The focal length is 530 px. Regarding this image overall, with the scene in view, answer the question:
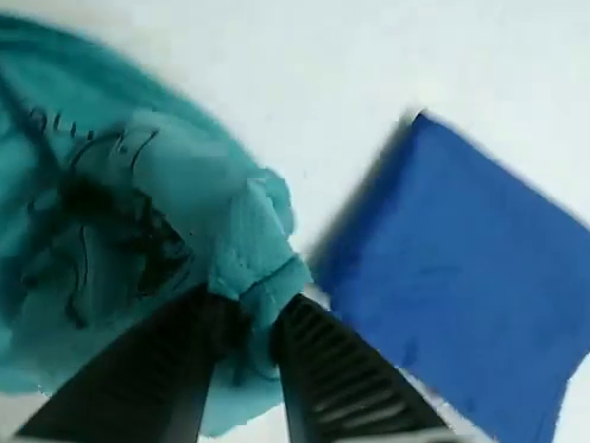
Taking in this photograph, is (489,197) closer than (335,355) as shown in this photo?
No

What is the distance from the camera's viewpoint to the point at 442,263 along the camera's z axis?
12.15 inches

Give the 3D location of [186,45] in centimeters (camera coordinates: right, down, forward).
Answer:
(-6.2, -10.1, 30.4)

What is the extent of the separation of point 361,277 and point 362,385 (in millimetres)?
192

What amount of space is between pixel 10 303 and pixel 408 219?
0.678ft

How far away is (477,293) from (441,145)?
3.52 inches

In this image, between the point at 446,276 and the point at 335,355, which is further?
the point at 446,276

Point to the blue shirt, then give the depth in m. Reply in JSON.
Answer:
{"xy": [479, 276], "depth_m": 0.317}

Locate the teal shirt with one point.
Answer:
(29,168)

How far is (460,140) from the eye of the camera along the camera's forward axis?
326 millimetres

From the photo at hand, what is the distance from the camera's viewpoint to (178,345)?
4.20 inches

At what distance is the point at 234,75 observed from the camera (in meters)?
0.309

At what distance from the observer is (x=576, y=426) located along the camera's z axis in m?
0.348

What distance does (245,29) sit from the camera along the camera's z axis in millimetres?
313

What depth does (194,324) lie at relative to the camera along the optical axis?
0.114 m

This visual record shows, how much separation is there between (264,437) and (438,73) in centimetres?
24.3

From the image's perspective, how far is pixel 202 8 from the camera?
308mm

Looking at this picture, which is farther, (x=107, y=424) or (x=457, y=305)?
(x=457, y=305)

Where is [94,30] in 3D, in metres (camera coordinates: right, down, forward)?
(-0.111, -0.106, 0.293)
